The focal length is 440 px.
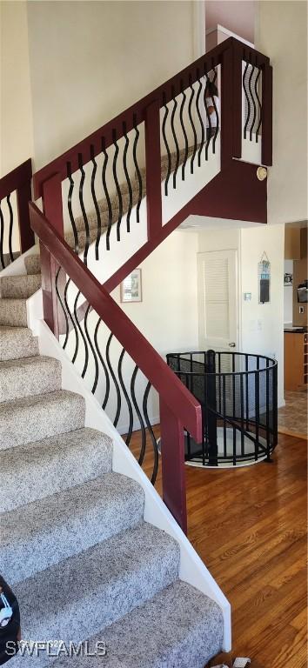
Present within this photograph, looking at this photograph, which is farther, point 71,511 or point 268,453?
point 268,453

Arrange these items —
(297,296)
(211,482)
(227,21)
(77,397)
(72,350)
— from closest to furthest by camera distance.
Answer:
(77,397), (211,482), (72,350), (227,21), (297,296)

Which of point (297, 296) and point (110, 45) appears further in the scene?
point (297, 296)

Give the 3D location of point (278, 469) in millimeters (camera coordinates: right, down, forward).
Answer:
(1143, 1239, 4043)

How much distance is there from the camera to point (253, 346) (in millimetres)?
5547

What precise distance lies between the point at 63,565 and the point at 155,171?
262 centimetres

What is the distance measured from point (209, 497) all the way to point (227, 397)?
2.01 metres

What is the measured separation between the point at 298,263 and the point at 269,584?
6.38 meters

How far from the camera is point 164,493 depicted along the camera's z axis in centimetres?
207

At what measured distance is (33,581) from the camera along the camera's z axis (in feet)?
5.60

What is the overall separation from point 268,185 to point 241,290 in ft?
4.55

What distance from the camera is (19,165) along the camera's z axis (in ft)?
12.9

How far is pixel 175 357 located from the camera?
5.00m

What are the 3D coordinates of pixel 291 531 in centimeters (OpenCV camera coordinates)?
(94, 135, 302)

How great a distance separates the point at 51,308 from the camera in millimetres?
2656

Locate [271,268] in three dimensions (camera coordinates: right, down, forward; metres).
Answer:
(1.49, -0.84, 5.62)

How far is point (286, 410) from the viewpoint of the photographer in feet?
19.1

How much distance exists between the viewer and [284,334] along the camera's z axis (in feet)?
23.3

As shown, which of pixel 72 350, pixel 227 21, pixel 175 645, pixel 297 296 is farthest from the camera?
pixel 297 296

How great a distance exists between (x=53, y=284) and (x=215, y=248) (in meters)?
3.28

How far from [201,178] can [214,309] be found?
221 cm

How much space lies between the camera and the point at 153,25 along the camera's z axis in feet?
15.8
